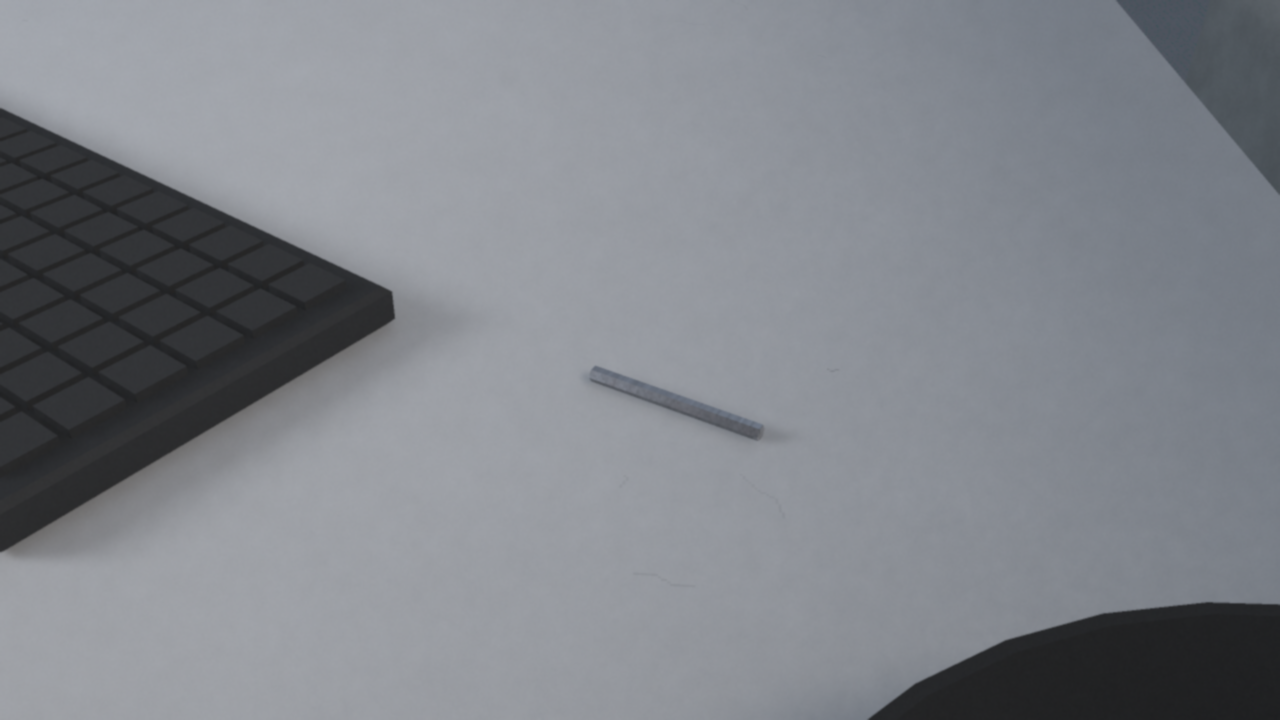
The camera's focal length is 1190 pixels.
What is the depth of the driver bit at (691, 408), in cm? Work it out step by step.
Real size ≈ 5.4 cm
Edges: (590, 372), (762, 433)
Apparent size = √((762 - 590)² + (433 - 372)²) = 182 px
Depth = focal length · real size / apparent size = 1190 · 5.4 / 182 = 35.3 cm
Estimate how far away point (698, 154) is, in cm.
47.6
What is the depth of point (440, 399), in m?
0.340
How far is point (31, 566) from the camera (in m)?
0.283
